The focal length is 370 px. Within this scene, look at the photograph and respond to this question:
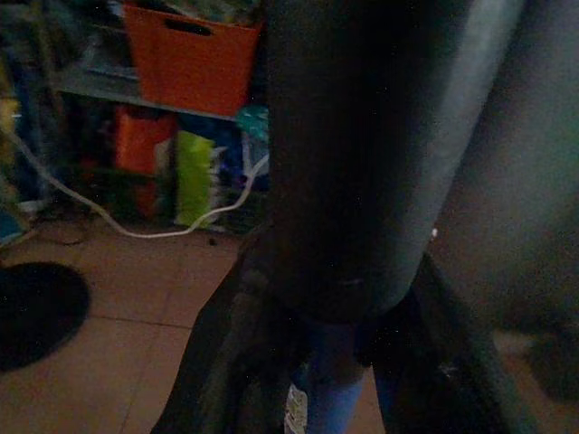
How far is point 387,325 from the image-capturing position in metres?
0.07

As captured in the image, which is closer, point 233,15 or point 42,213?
point 233,15

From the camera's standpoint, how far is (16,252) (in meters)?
1.03

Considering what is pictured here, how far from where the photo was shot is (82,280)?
97.6cm

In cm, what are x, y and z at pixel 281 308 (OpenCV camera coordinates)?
(-0.1, 1.6, 6.3)

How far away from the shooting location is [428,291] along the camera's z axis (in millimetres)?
63

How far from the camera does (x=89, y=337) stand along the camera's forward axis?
2.901 feet

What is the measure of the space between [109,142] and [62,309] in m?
0.45

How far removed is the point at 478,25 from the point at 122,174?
3.466 feet

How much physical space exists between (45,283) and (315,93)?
1104mm

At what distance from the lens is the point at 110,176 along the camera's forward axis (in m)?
1.01

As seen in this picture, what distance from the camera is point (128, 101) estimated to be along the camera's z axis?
0.90 m

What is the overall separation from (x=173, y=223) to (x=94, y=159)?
28.6 cm

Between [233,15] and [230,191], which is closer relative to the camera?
[233,15]

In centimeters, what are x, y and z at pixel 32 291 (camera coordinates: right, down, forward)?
(-64.4, 19.4, 92.4)

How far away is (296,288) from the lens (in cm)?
6.2

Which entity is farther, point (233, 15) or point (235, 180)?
point (235, 180)

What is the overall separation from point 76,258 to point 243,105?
0.64m

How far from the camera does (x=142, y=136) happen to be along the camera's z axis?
929 millimetres

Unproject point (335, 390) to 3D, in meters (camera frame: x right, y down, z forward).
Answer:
(0.010, 0.041, 0.085)

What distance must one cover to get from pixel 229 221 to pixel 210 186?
5.39 inches
